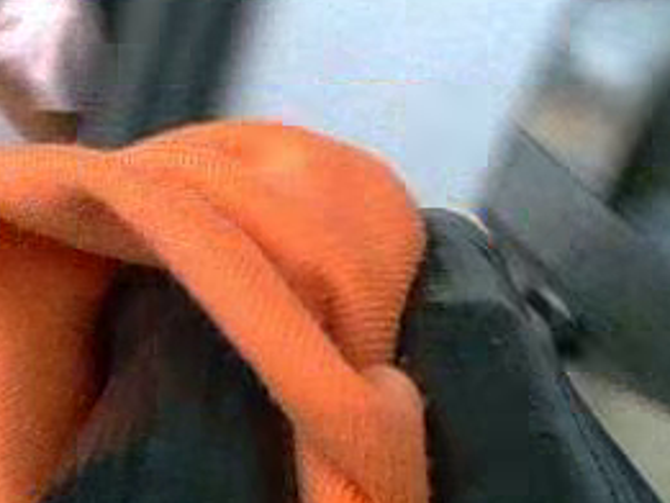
The depth of pixel 555,265 exceeds that of pixel 50,337 by 41 cm.
The scene depth at pixel 57,178 is 7 cm.
Pixel 229,168 and pixel 296,478 are 2 cm apart.
In camera coordinates, pixel 24,327 has a depth of 8 cm.
Taking depth into account, pixel 57,178 and pixel 296,327 are 2 cm apart.
The range from the camera to pixel 296,478 is 6 cm.
Looking through the camera, pixel 229,168 is about 7 cm away.
Pixel 296,327 sits 6 cm from the camera.
